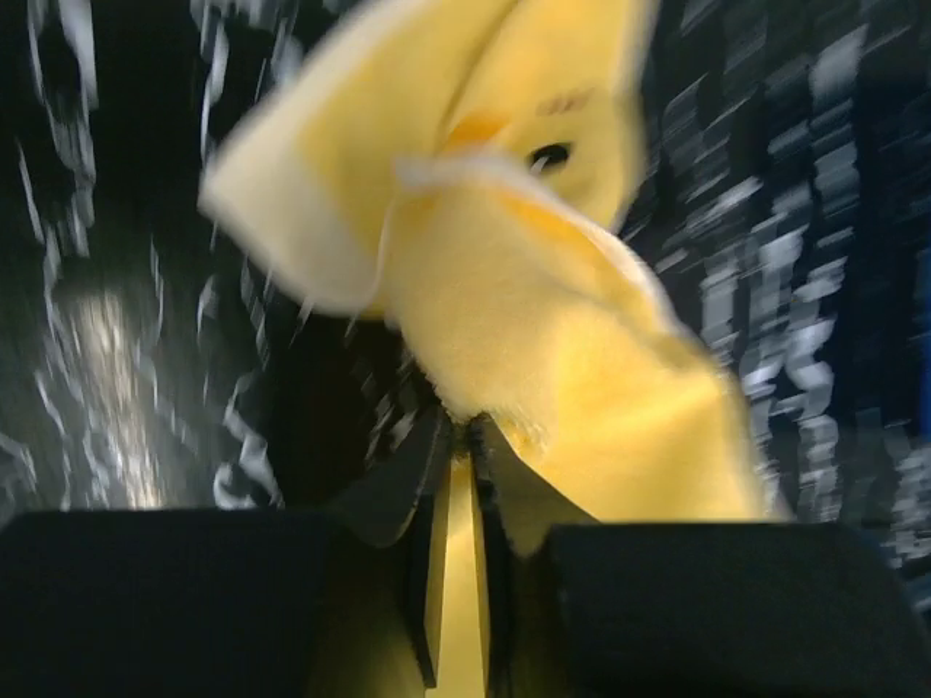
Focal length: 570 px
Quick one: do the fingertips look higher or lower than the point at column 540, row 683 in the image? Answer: The fingertips are higher in the image.
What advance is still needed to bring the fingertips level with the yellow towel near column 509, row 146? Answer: 14.4 cm.
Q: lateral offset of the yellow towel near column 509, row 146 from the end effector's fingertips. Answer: Around 1.9 cm to the right.
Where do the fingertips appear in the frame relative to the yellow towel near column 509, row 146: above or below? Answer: The fingertips appear below the yellow towel near column 509, row 146 in the frame.
